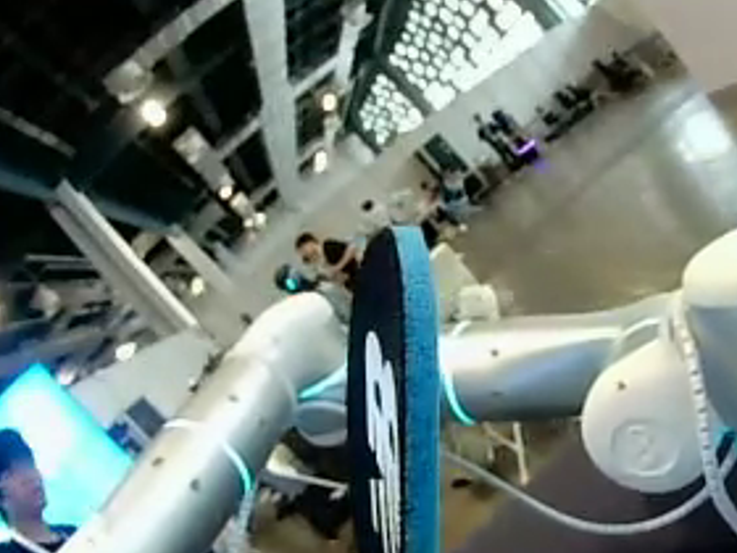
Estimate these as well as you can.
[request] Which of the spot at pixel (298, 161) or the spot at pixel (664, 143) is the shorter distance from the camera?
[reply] The spot at pixel (664, 143) is nearer the lens.
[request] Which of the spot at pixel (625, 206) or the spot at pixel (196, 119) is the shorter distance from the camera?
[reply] The spot at pixel (625, 206) is nearer the lens.
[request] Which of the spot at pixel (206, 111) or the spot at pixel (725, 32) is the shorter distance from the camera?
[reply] The spot at pixel (725, 32) is nearer the lens.
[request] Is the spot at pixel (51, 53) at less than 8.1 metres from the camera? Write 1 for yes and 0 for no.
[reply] 1
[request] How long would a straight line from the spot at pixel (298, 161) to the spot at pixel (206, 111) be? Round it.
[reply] That's roughly 1.7 metres.
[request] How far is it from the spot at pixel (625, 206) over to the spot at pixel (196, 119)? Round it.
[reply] Straight line: 6.1 metres.
